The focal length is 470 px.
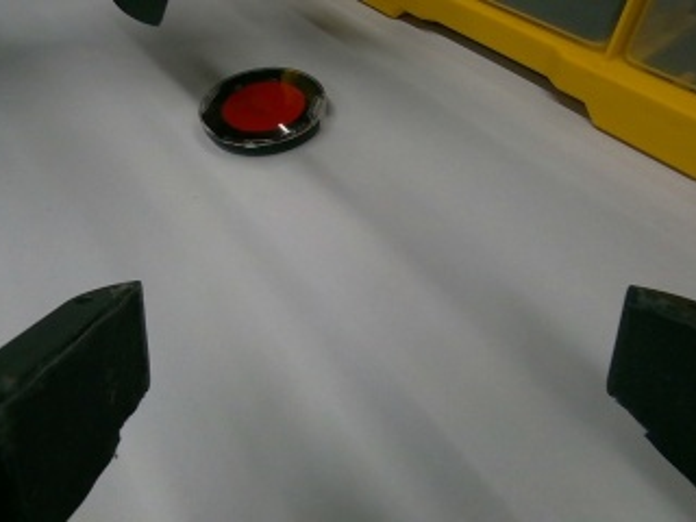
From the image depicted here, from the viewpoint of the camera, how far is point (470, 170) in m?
0.206

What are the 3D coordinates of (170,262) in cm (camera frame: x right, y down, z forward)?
(-6.9, 0.0, 18.0)

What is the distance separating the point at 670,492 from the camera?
12.7 cm

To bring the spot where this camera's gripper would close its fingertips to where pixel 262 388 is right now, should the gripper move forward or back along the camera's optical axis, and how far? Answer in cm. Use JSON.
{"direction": "forward", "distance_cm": 3.5}

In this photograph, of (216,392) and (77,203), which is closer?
(216,392)

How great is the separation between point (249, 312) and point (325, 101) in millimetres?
114

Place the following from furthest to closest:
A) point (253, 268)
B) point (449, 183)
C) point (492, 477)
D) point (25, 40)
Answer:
point (25, 40) → point (449, 183) → point (253, 268) → point (492, 477)

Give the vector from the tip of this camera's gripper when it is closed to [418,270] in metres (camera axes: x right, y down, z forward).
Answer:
(0.021, -0.003, 0.061)

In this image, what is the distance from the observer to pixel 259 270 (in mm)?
176

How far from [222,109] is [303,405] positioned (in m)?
0.152

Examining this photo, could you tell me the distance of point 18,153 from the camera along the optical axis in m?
0.225

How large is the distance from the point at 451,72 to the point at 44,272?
215 mm

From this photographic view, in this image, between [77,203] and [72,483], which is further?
[77,203]

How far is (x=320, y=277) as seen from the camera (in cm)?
17.3

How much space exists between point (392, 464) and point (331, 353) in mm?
39

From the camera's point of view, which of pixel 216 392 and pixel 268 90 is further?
pixel 268 90

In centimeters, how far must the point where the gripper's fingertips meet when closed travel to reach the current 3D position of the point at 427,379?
5.1

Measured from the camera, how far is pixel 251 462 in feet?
0.440

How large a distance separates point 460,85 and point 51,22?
0.902 ft

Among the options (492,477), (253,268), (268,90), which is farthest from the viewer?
(268,90)

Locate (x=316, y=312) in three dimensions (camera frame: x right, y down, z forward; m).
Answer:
(-0.011, 0.018, 0.164)

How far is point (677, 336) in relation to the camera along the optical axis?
7.7 centimetres

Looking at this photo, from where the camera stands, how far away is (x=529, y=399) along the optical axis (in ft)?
0.471

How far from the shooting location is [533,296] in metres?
0.166

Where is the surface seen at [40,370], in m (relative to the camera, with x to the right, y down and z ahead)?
(-0.040, 0.014, 0.059)

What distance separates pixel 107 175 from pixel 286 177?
0.083 metres

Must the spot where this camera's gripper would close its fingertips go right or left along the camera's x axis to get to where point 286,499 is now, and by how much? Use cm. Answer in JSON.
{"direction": "left", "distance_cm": 2.1}
